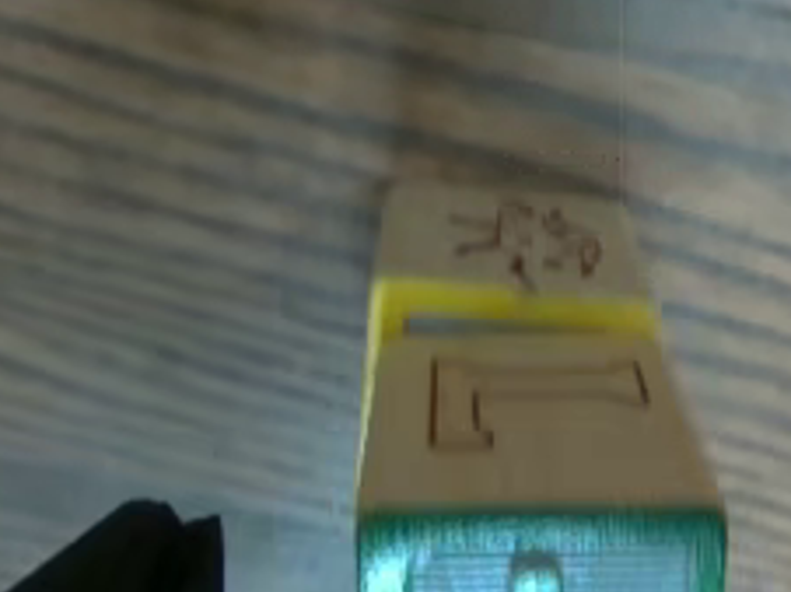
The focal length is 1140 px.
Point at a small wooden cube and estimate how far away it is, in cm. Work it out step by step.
Pixel: (537, 499)
Opposite edges: (358, 490), (715, 490)
Span in the image = 715 − 358 = 357 px
Actual span ≈ 2.8 cm
Distance from the camera = focal length × actual span ÷ span in the image = 1140 × 2.8 ÷ 357 = 8.9 cm
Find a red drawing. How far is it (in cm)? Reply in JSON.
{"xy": [530, 232], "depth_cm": 13.2}
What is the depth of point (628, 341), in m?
0.112
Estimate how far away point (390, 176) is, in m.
0.142
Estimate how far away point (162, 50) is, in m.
0.137
